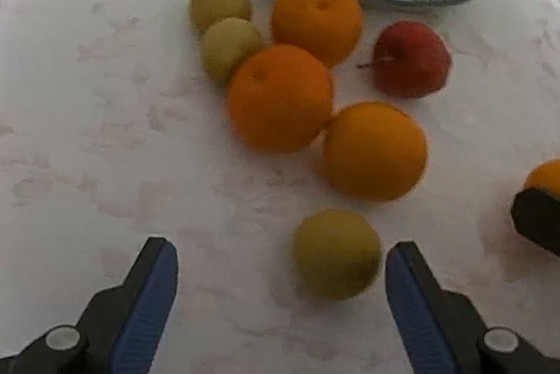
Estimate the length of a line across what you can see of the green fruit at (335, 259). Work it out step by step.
True span ≈ 2.7 cm
Edges: (335, 208), (335, 301)
Span in the image = 301 - 208 = 93 px
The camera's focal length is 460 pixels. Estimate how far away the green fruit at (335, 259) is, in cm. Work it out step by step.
Distance = focal length * true span / span in the image = 460 * 2.7 / 93 = 13.4 cm
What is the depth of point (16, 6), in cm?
17.7
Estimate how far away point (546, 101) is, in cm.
20.3
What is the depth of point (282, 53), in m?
0.147
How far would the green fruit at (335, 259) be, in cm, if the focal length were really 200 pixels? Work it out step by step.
Distance = focal length * true span / span in the image = 200 * 2.7 / 93 = 5.8 cm
